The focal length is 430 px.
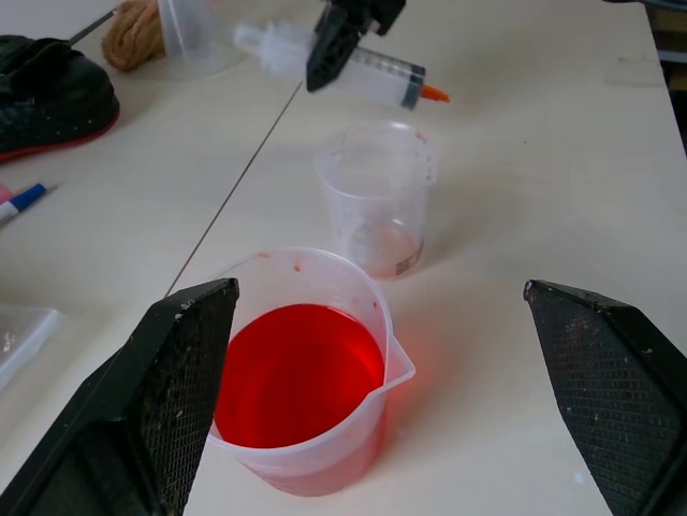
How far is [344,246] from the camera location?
30.9cm

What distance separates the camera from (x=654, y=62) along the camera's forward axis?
17.84 inches

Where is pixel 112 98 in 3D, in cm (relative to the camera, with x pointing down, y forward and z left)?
(-18.4, 46.9, 25.9)

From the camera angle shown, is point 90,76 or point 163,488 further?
point 90,76

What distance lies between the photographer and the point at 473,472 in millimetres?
227

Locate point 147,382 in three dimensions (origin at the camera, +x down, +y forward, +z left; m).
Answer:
(0.017, 0.060, 0.028)

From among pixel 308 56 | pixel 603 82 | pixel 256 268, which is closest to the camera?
pixel 256 268

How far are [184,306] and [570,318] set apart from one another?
0.072m

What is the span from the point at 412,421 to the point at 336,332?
2.79 inches

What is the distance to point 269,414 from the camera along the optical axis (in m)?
0.225

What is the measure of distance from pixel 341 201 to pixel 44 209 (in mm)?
306

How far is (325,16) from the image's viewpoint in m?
0.263

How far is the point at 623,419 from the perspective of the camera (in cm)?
6.8

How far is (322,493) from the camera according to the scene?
22.5cm

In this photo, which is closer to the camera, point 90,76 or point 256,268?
point 256,268

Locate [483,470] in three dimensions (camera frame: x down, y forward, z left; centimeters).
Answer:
(11.3, 22.6, -7.6)

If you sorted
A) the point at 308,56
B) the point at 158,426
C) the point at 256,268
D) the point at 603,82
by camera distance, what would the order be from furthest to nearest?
the point at 603,82, the point at 308,56, the point at 256,268, the point at 158,426

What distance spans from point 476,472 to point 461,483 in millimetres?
10

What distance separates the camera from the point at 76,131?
1.439 ft

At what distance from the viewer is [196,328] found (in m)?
0.077

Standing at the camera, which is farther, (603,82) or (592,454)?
(603,82)

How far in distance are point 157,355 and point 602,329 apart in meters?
0.072

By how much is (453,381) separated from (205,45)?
487mm
